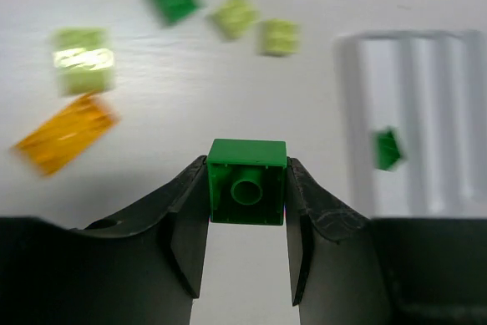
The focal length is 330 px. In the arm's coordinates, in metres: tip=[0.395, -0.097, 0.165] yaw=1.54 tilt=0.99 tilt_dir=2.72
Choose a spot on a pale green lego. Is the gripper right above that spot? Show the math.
Pale green lego: at (235, 16)
Going straight down, the gripper lands at: (248, 164)
Error right in the image ~ 0.059 m, ignoring height (the point only appears left of the landing spot because of the viewpoint)
Error up in the image ~ 0.118 m
Image right, in the arm's axes = (cos(yaw), sin(yaw)) = (cos(1.54), sin(1.54)) = (0.031, 1.000)
Image up, in the arm's axes = (-sin(yaw), cos(yaw)) = (-1.000, 0.031)
Move = error right * image right + error up * image up = 0.059 * (0.031, 1.000) + 0.118 * (-1.000, 0.031) = (-0.116, 0.063) m
Target = tip + move = (0.395, -0.097) + (-0.116, 0.063) = (0.279, -0.034) m
Length of the move = sqrt((-0.116)**2 + 0.063**2) = 0.132 m
Lined up (within 0.02 m)? 0.132 >= 0.02, so no
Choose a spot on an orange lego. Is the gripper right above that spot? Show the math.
Orange lego: at (68, 133)
Going straight down, the gripper lands at: (248, 164)
Error right in the image ~ -0.073 m
Error up in the image ~ 0.012 m
Image right, in the arm's axes = (cos(yaw), sin(yaw)) = (cos(1.54), sin(1.54)) = (0.031, 1.000)
Image up, in the arm's axes = (-sin(yaw), cos(yaw)) = (-1.000, 0.031)
Move = error right * image right + error up * image up = -0.073 * (0.031, 1.000) + 0.012 * (-1.000, 0.031) = (-0.014, -0.073) m
Target = tip + move = (0.395, -0.097) + (-0.014, -0.073) = (0.381, -0.170) m
Length of the move = sqrt((-0.014)**2 + (-0.073)**2) = 0.074 m
Lined up (within 0.02 m)? 0.074 >= 0.02, so no
